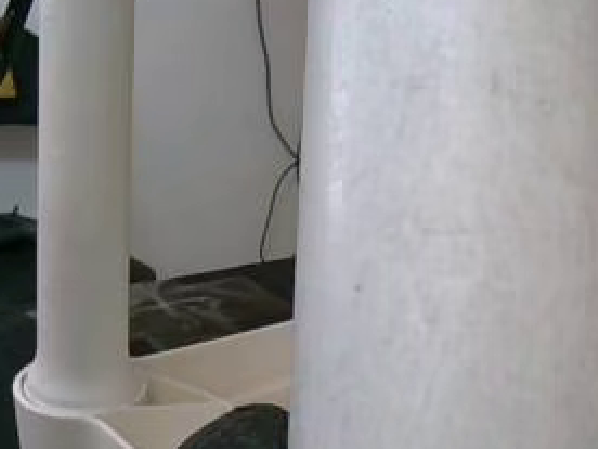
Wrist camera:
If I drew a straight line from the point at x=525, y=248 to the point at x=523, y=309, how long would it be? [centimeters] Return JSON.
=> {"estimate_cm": 0.5}
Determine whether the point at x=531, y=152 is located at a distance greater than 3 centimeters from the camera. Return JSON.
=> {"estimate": true}
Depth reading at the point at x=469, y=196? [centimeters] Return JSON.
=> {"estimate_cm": 7.7}
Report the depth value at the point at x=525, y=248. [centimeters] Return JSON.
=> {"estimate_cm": 7.5}
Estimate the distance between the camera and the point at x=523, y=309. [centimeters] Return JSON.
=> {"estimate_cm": 7.3}
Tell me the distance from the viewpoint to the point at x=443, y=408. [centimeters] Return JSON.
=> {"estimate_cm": 7.1}
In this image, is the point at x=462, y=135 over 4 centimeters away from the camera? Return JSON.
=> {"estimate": true}
